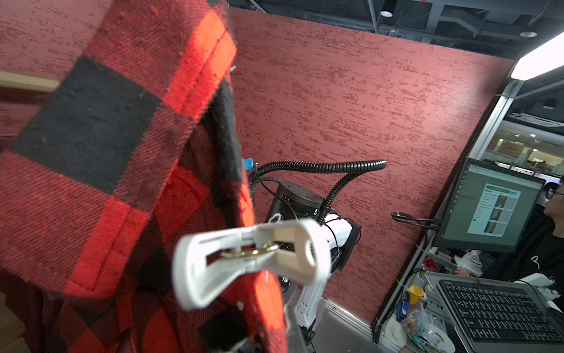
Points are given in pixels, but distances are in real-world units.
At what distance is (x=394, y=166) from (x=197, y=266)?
0.86 meters

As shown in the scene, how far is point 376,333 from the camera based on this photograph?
866mm

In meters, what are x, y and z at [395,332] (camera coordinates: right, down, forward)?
(0.452, 0.585, 0.913)

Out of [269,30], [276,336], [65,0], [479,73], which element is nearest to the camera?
[276,336]

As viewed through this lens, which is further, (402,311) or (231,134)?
(402,311)

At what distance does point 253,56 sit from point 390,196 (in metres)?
0.75

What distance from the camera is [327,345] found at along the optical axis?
776 millimetres

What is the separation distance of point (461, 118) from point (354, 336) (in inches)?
30.78

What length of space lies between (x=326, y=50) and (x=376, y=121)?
300 mm

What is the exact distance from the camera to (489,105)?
69.2 cm

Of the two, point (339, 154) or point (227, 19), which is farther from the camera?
point (339, 154)

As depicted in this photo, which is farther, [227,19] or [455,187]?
[455,187]

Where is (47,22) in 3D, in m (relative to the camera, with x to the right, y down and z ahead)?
(-0.562, -0.345, 0.558)

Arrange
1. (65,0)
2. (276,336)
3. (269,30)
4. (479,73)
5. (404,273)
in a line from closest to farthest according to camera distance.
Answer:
(276,336), (65,0), (479,73), (404,273), (269,30)

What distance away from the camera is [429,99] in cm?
75.1

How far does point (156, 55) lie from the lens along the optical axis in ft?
0.23

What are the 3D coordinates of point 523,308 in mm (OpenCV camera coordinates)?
(622, 319, 597)

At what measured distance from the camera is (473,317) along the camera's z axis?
0.53 m

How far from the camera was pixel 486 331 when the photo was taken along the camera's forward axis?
51.0cm

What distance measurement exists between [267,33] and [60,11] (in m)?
0.63

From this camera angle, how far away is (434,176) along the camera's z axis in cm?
77.3

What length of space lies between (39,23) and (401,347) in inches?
56.05

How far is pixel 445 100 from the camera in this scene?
0.73m
